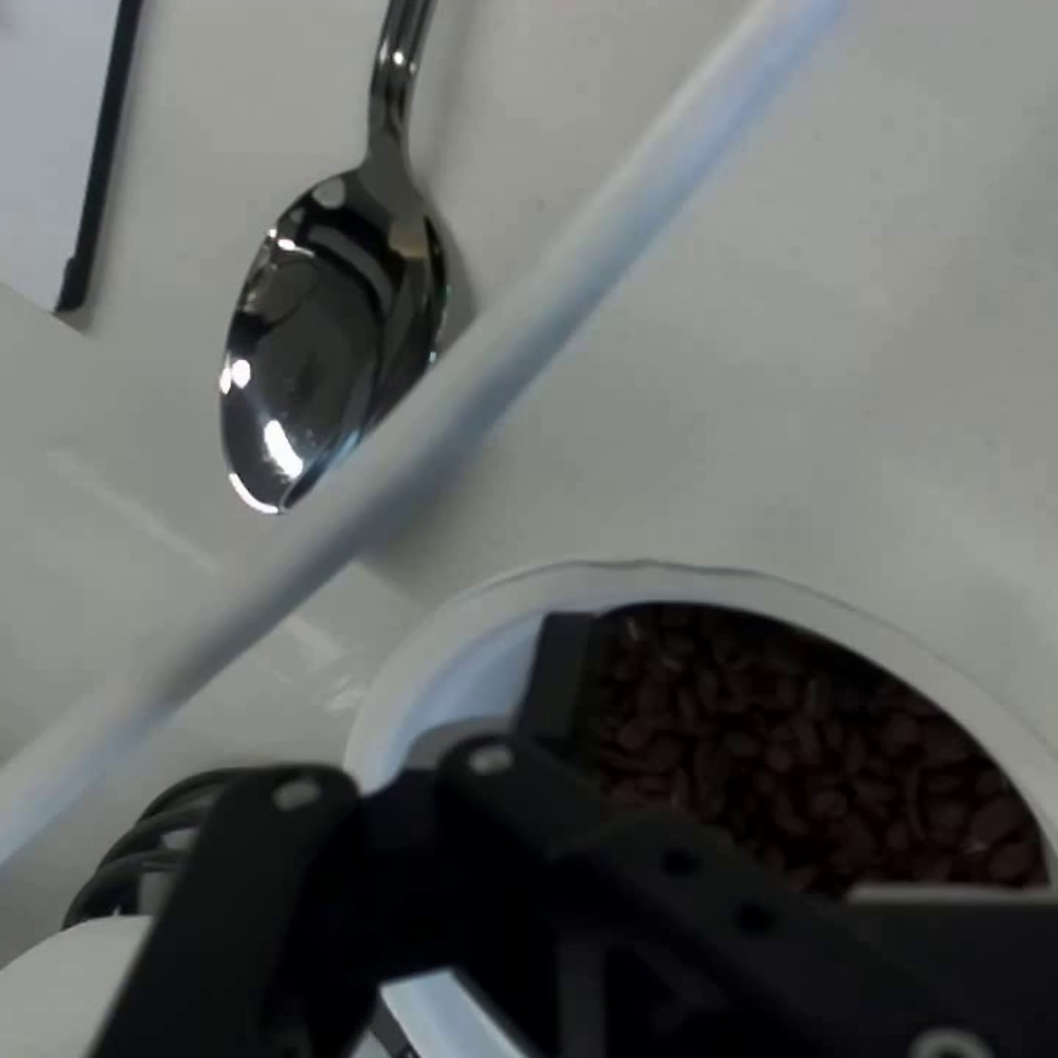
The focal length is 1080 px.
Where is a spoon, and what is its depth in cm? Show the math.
Pixel: (331, 325)
Endpoints: (277, 219), (452, 314)
Size in the image = √((452 − 277)² + (314 − 219)²) = 199 px
Actual size ≈ 4.1 cm
Depth = focal length × actual size ÷ size in the image = 1080 × 4.1 ÷ 199 = 22.3 cm
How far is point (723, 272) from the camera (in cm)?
20.8
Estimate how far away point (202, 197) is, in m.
0.25
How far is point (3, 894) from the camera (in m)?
0.36
